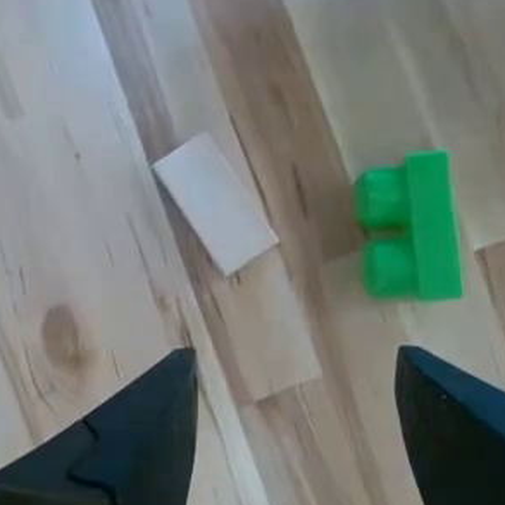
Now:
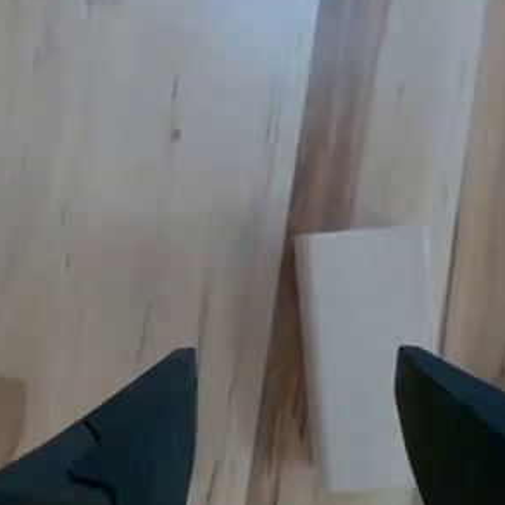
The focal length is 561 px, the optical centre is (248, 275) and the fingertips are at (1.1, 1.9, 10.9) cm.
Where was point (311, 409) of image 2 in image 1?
[203, 246]
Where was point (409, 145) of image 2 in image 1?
[189, 96]
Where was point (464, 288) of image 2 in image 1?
[254, 152]
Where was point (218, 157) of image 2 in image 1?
[102, 152]
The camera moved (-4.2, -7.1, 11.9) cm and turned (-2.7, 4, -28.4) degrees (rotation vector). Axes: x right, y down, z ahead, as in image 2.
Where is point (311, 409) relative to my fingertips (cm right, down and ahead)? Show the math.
Same point in image 1: (203, 246)
Lens distortion: small
Corrected for the turn = (203, 246) rotated by (2.7, -4, 28.4) degrees = (191, 192)
Shift in y = 192 − 409 = -217 px
Pixels from centre = 192 − 275 = -83 px
Depth = (focal length × move down − pixels from centre × move ahead) / shift = (561 × (-7.1) − (-83) × 11.9) / (-217) = (-3983.1 − (-987.7)) / (-217) = -2995.4 / (-217) = 13.8 cm
Right of the camera = (x − centre x) × depth / focal length = (311 − 248) × 13.8 / 561 = 1.5 cm
Down from the camera = (y − centre y) × depth / focal length = (409 − 275) × 13.8 / 561 = 3.3 cm
Offset = (right, down, depth) − fingertips = (1.5, 3.3, 13.8) − (1.1, 1.9, 10.9) = (0.4, 1.4, 2.9) cm
Would closing now pinch that exact spot? no
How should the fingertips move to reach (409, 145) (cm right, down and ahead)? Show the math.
Same point in image 1: (189, 96)
Lens distortion: small
Corrected for the turn = (189, 96) rotated by (2.7, -4, 28.4) degrees = (250, 50)
Shift in x = 250 − 409 = -159 px
Pixels from centre = 250 − 248 = 2 px
Depth = (focal length × move right − pixels from centre × move ahead) / shift = (561 × (-4.2) − 2 × 11.9) / (-159) = (-2356.2 − 23.8) / (-159) = -2380 / (-159) = 15.0 cm
Right of the camera = (x − centre x) × depth / focal length = (409 − 248) × 15.0 / 561 = 4.3 cm
Down from the camera = (y − centre y) × depth / focal length = (145 − 275) × 15.0 / 561 = -3.5 cm
Offset = (right, down, depth) − fingertips = (4.3, -3.5, 15.0) − (1.1, 1.9, 10.9) = (3.2, -5.4, 4.1) cm
Would closing now pinch that exact spot? no
